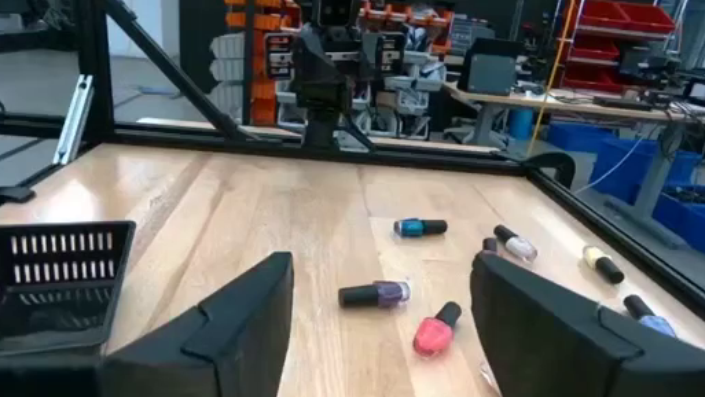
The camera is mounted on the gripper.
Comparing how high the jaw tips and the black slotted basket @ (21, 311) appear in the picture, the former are higher.
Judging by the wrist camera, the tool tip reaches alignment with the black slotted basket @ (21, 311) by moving down.
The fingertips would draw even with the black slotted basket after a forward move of 16.8 centimeters.
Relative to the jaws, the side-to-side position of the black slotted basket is 23.6 centimeters to the left.
